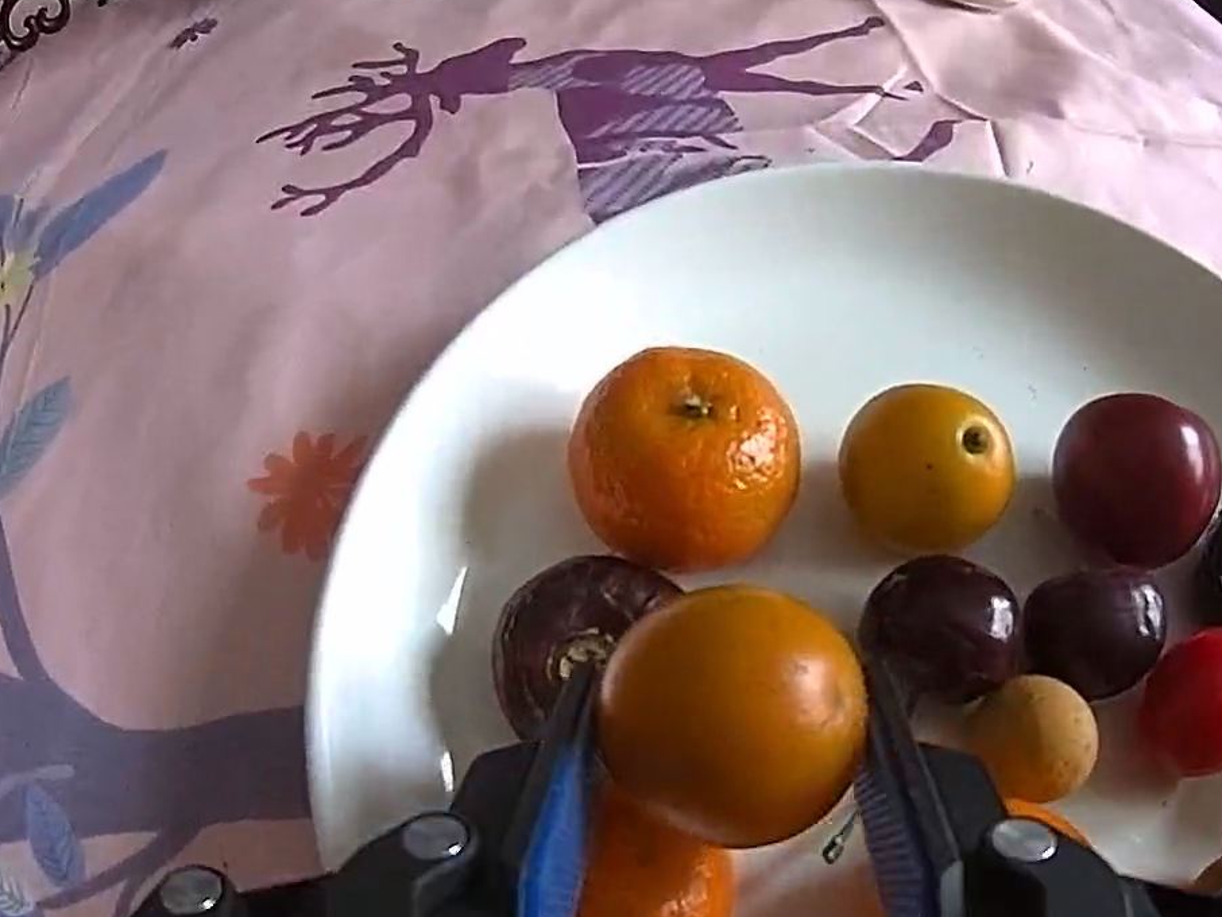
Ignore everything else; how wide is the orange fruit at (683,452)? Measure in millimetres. approximately 44 millimetres
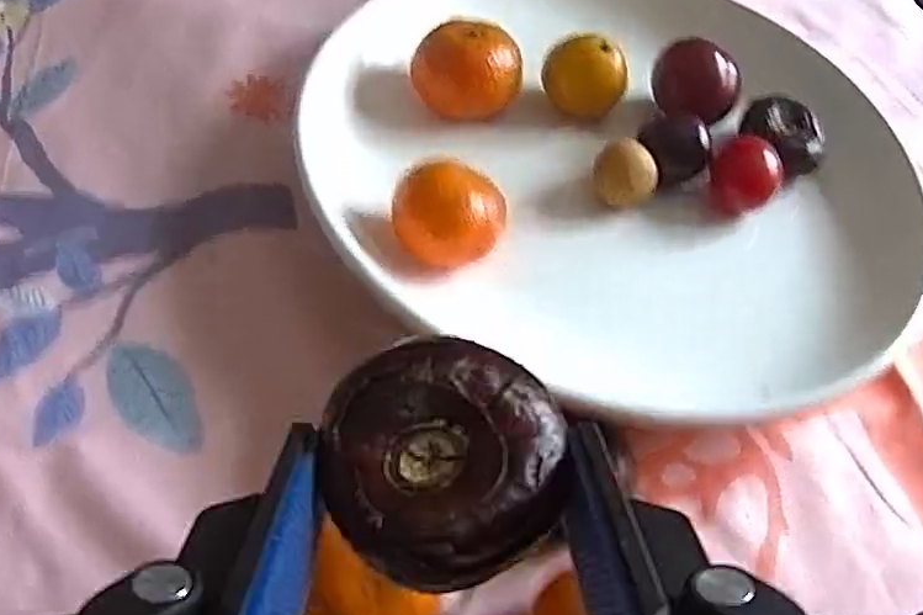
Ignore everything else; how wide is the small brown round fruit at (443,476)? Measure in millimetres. approximately 38 millimetres
